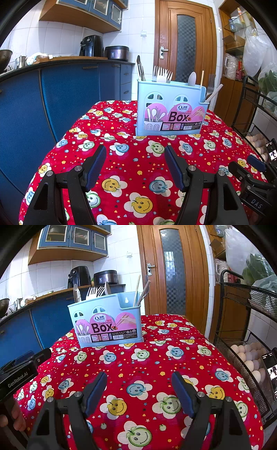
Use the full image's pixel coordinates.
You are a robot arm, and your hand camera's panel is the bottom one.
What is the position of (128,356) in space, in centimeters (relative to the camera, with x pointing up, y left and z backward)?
(-2.5, 2.2, -22.7)

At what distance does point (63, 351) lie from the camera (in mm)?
292

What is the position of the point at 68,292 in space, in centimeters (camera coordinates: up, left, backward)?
(38.3, 50.7, -57.8)

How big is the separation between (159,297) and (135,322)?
1213mm

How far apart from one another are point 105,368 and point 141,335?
12.5 cm

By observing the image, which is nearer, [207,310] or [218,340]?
[218,340]

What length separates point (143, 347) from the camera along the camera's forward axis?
0.791ft

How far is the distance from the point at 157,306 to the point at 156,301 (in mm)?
69

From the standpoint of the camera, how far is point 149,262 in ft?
3.46

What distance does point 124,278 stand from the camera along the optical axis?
4.151 ft

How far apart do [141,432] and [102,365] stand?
154mm

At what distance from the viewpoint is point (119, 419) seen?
0.11 m

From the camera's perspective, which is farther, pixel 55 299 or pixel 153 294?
pixel 153 294

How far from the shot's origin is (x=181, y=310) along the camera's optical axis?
1272 mm

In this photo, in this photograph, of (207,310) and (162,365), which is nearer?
(162,365)

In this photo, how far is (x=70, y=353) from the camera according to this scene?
24.9cm

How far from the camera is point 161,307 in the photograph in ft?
4.41

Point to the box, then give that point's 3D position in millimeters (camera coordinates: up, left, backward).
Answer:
(105, 322), at (54, 77, -237)
